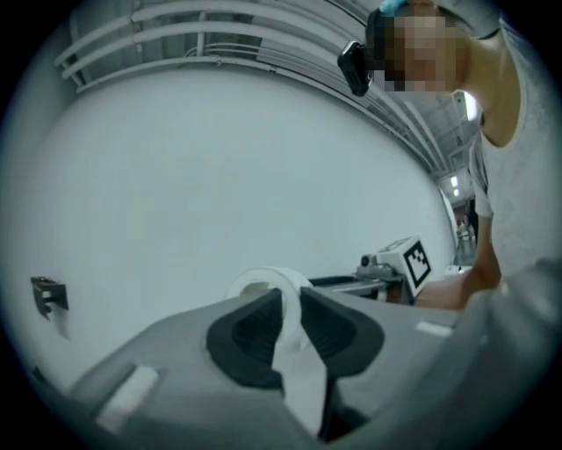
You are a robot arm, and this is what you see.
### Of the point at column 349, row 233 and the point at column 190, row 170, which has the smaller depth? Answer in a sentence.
I'd say the point at column 190, row 170.

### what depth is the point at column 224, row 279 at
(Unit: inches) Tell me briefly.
Roughly 12.7 inches.

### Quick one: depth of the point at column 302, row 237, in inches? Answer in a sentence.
Its depth is about 17.3 inches.

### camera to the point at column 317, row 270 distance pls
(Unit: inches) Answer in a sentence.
It's 16.7 inches away.

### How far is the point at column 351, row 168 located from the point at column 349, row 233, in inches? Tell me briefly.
About 15.7 inches apart.

